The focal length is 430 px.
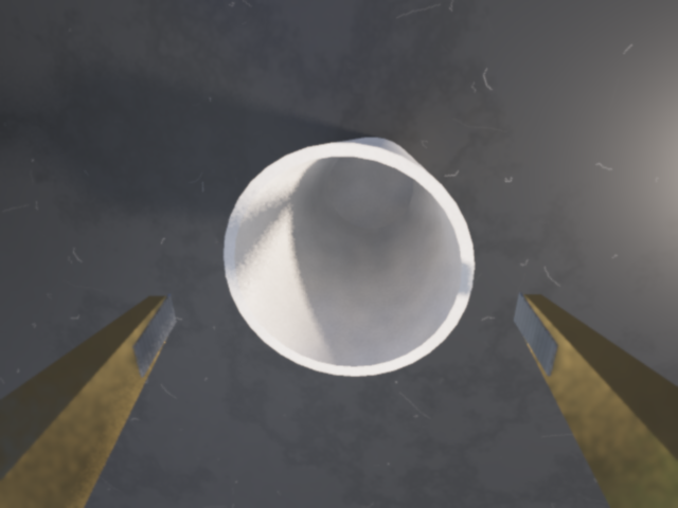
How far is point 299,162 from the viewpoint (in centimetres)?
10.8

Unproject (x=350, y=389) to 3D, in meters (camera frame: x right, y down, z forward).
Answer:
(0.007, 0.082, 0.261)

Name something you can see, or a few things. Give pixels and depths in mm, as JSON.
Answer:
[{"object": "cup", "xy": [349, 257], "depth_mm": 188}]

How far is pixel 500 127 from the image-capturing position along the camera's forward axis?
0.197 meters

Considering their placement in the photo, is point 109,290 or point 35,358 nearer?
point 109,290

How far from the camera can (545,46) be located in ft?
0.600

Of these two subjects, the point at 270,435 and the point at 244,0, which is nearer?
the point at 244,0

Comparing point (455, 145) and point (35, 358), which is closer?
point (455, 145)

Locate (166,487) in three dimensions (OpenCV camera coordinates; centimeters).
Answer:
(-12.4, 16.8, 31.4)

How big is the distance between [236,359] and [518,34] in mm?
223

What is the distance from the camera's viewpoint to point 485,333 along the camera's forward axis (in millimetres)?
235

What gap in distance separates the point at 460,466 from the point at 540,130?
0.664ft

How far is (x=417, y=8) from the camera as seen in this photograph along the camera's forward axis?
0.184 metres

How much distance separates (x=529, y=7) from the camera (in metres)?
0.179

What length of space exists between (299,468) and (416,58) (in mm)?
256

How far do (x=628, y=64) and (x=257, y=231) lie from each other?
0.169m

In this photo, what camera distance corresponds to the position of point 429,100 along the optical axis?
197 millimetres

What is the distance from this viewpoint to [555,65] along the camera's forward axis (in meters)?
0.185
